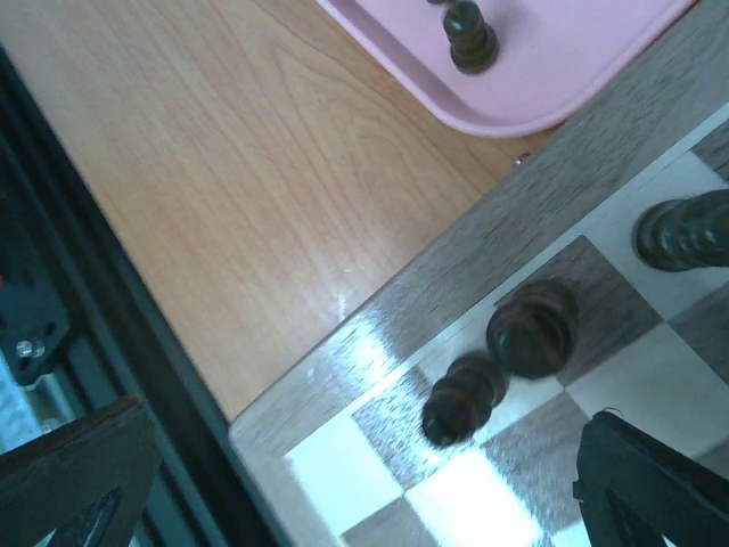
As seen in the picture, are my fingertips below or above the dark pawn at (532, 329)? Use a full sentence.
In the picture, the fingertips are below the dark pawn at (532, 329).
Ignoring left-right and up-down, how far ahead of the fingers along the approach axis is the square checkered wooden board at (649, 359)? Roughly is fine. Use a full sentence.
Measured along the approach axis, the fingertips are short of the square checkered wooden board by 22 mm.
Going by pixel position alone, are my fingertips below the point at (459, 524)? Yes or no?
No.
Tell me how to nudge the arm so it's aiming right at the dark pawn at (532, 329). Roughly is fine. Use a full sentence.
The end effector points straight at the dark pawn at (532, 329) after shifting 28 mm right and 30 mm up.
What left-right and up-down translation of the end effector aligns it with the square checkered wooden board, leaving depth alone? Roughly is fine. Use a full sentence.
In the plane perpendicular to the gripper's axis, the tool must move to align with the square checkered wooden board by 71 mm right and 3 mm up.
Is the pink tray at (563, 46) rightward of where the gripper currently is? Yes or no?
yes
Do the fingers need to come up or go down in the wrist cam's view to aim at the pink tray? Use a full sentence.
In my own camera frame, to point at the pink tray I have to go up.
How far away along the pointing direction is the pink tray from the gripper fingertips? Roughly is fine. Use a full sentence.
In the pointing direction, the distance still to close between the jaws and the pink tray is 86 mm.
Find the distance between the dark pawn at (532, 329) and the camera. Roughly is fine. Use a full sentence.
Seen from the camera, the dark pawn at (532, 329) lies at a depth of 77 mm.
